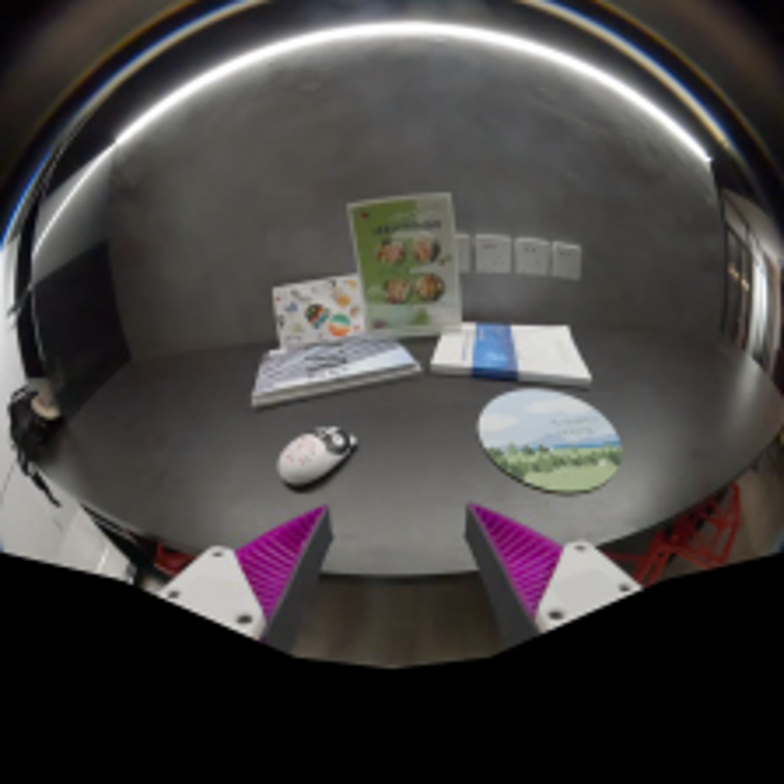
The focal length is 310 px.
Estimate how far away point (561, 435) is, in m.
0.369
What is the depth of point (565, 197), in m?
0.554
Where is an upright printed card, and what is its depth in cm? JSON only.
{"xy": [400, 253], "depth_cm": 59.2}
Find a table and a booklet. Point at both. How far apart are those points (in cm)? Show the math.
Table: pixel (211, 404), depth ≈ 51.2 cm
Booklet: pixel (330, 351), depth ≈ 63.9 cm
Gap in the image plane ≈ 24.0 cm
Depth gap = 63.9 - 51.2 = 12.7 cm
Distance = √(gap in the image plane² + depth gap²) = √(24.0² + 12.7²) = 27.2 cm
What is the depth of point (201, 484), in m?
0.331
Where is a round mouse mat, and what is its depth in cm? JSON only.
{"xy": [551, 439], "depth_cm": 36.5}
